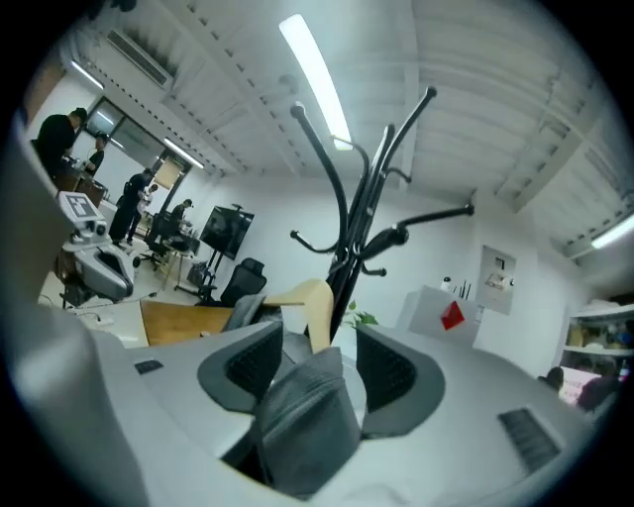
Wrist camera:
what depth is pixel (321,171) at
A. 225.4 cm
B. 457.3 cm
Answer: A. 225.4 cm
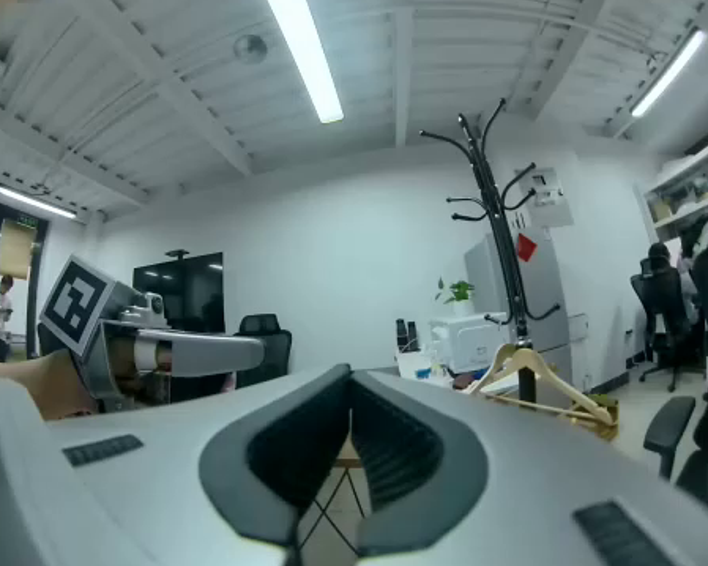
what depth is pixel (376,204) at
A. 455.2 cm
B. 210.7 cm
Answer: B. 210.7 cm
